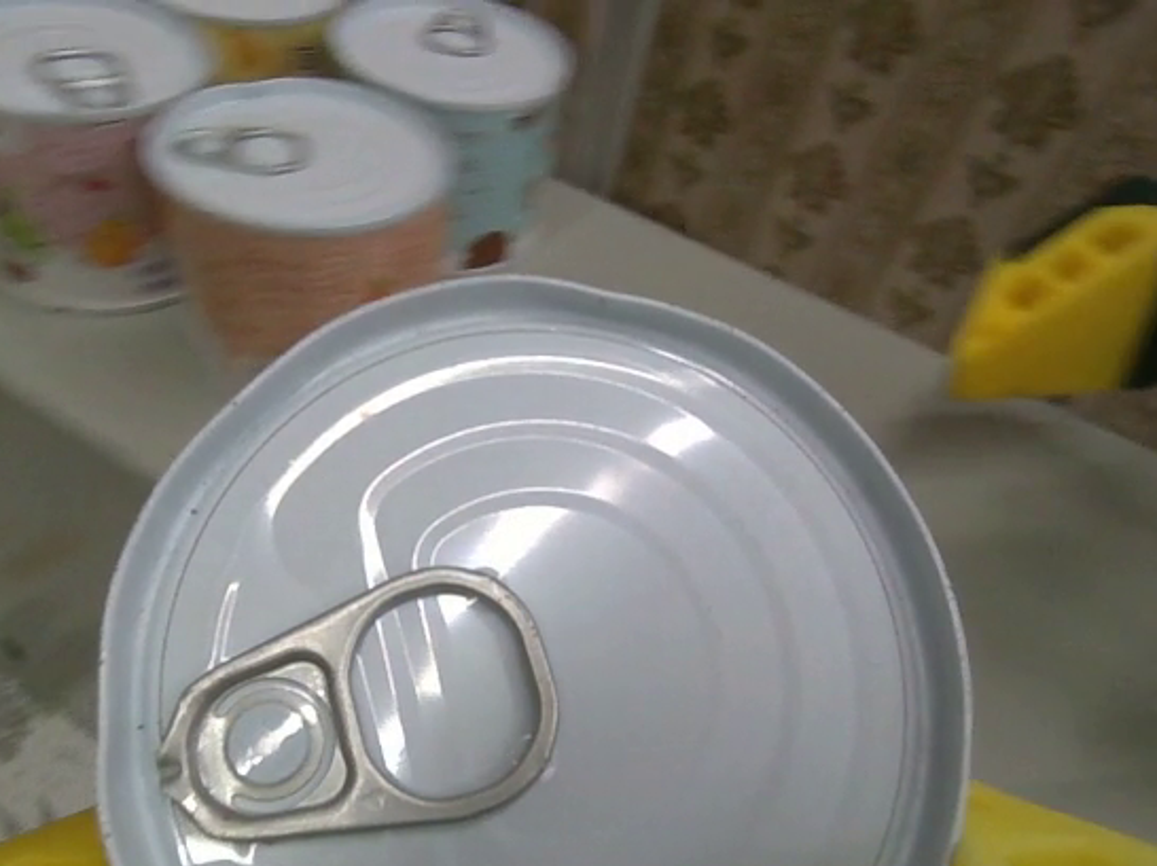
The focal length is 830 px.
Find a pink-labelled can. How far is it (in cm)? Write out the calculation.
Pixel: (306, 185)
Opposite edges: (175, 246), (449, 158)
Span in the image = sqrt((449 - 175)^2 + (246 - 158)^2) = 288 px
True span: about 7.3 cm
Depth = focal length * true span / span in the image = 830 * 7.3 / 288 = 21.0 cm
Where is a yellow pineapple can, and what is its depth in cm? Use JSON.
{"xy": [259, 41], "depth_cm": 25.7}
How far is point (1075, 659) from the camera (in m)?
0.221
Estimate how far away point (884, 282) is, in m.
0.790
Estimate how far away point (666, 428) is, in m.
0.086
